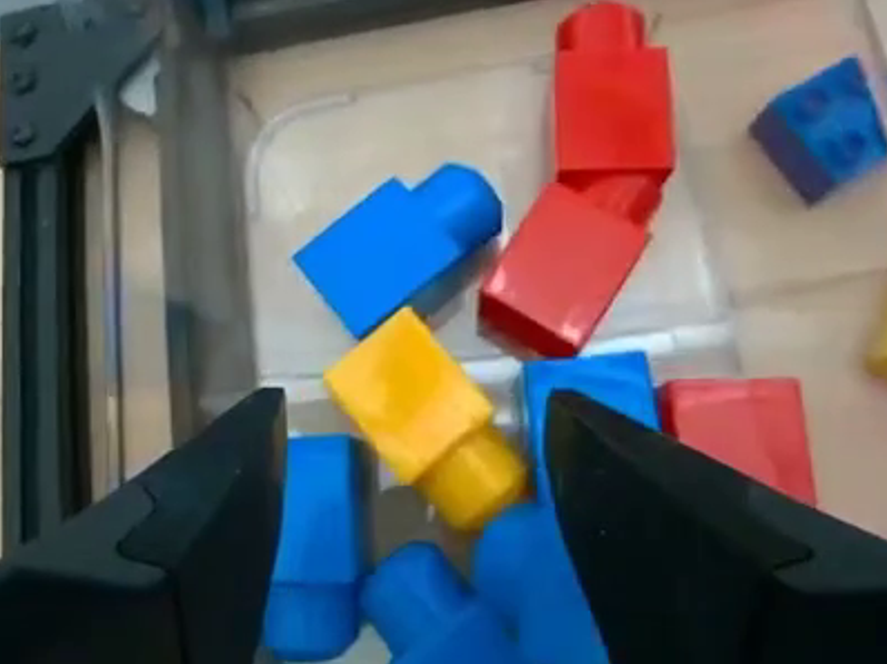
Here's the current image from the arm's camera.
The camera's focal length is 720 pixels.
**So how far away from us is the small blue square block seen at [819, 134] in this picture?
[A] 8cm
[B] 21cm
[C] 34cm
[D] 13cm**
B

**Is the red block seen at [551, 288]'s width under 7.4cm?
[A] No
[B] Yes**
B

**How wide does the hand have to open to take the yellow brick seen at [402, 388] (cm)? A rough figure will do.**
3cm

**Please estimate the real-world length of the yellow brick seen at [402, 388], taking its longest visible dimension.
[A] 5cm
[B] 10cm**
A

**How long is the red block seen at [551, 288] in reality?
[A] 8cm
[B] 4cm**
B

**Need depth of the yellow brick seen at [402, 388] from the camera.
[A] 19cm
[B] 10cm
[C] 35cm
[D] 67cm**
A

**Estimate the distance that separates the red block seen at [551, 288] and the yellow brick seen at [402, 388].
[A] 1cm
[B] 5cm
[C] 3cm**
B

